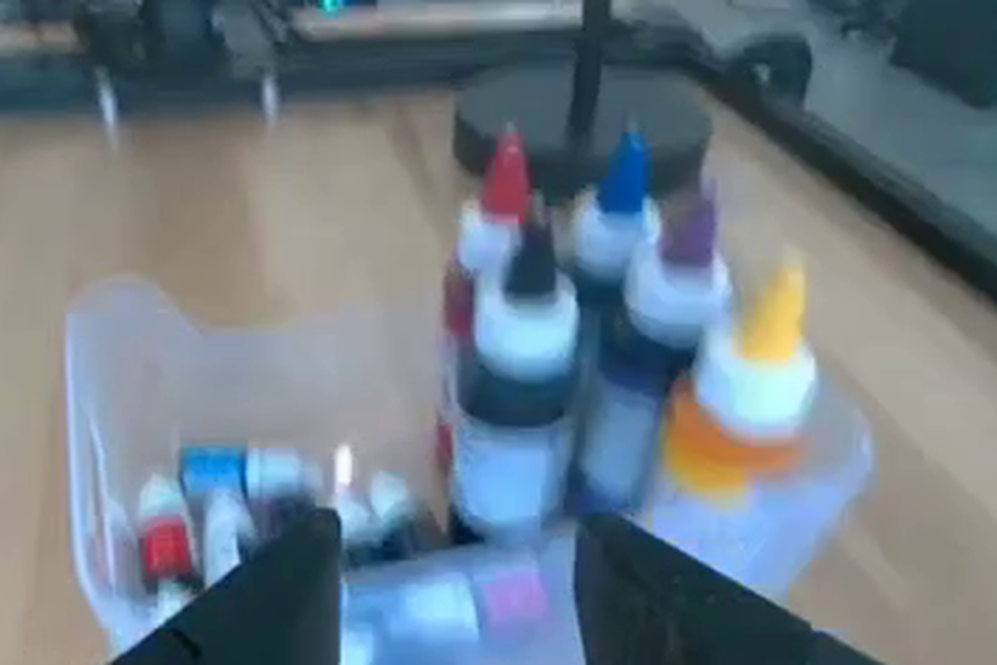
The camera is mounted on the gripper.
[request] Let me know whether the small dark bottle seen at <516, 370> exceeds 1 cm in width. Write 1 for yes and 0 for no.
[reply] 1
